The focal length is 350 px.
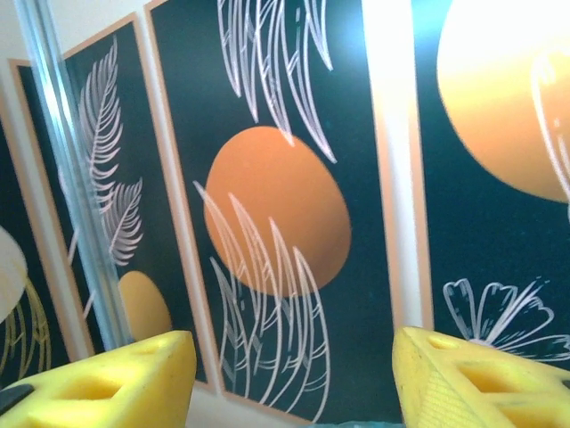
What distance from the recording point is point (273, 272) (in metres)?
0.480

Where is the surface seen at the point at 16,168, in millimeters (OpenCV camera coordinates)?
(-468, -86, 607)

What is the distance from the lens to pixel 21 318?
61.1 cm

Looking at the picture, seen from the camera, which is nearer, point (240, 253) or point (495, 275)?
point (495, 275)

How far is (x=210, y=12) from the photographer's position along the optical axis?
17.20 inches

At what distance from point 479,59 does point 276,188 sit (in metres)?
0.250

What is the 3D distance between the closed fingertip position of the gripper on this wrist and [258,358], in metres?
0.483

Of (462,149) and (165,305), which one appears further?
(165,305)

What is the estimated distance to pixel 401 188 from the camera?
0.358m

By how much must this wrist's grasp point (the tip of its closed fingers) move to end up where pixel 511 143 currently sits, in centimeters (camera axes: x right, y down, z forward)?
(19.1, -9.8, 20.4)

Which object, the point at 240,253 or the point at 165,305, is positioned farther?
the point at 165,305

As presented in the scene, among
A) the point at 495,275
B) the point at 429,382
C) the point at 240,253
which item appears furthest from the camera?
the point at 240,253

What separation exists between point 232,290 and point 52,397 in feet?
1.581

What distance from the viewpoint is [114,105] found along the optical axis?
0.588m

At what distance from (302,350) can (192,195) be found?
27.6 centimetres

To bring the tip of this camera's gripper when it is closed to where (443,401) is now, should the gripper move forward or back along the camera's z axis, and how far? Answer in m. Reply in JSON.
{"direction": "back", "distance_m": 0.028}

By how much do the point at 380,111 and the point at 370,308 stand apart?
8.72 inches

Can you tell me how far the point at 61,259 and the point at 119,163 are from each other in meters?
0.225

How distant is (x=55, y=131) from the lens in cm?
64.6

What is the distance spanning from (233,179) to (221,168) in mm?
25

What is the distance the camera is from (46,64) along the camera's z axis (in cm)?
62.8

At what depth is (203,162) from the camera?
19.85 inches

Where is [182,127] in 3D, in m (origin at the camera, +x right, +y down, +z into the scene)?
(-0.150, -0.131, 0.513)

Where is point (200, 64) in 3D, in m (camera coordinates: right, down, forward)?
(-0.112, -0.203, 0.465)

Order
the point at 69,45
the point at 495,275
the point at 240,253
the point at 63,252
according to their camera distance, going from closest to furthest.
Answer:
the point at 495,275 < the point at 240,253 < the point at 69,45 < the point at 63,252

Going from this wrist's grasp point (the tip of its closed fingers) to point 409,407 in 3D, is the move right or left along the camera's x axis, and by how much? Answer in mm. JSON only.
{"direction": "right", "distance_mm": 27}

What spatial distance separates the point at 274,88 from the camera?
0.412 meters
